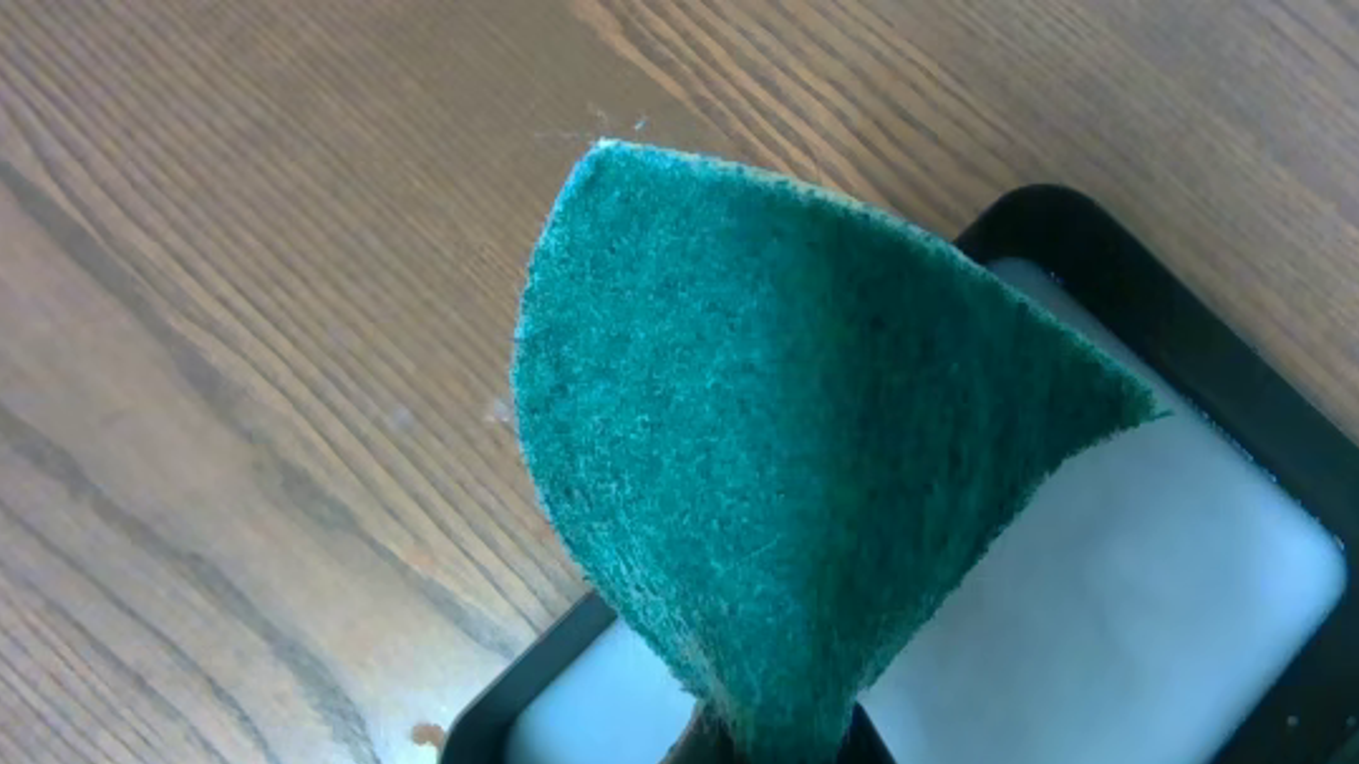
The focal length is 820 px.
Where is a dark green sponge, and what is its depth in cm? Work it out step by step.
Location: (808, 402)
Edge pixels: (595, 582), (921, 230)
Size in the image = sqrt((921 - 595)**2 + (582 - 230)**2) = 480 px
Physical size ~ 4.9 cm
Distance from the camera = focal length * physical size / size in the image = 820 * 4.9 / 480 = 8.4 cm
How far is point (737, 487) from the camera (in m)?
0.079
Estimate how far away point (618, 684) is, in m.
0.260
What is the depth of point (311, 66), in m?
0.296
